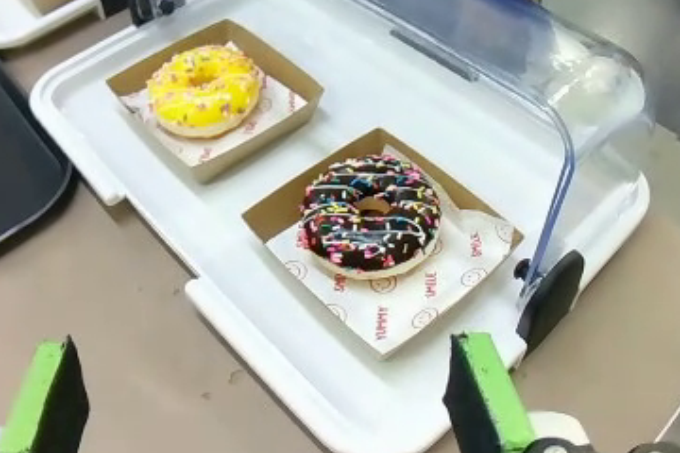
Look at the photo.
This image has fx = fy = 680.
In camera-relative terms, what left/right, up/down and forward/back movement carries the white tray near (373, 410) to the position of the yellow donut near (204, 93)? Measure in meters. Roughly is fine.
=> 0.12 m to the left, then 0.20 m up, then 0.16 m forward
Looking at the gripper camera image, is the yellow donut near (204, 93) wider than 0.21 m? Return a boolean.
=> false
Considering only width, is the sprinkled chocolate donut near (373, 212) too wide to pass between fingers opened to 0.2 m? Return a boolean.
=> false
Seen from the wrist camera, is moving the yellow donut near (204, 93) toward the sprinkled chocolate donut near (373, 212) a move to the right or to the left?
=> right
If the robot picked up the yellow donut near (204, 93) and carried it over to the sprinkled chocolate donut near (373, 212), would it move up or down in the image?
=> down
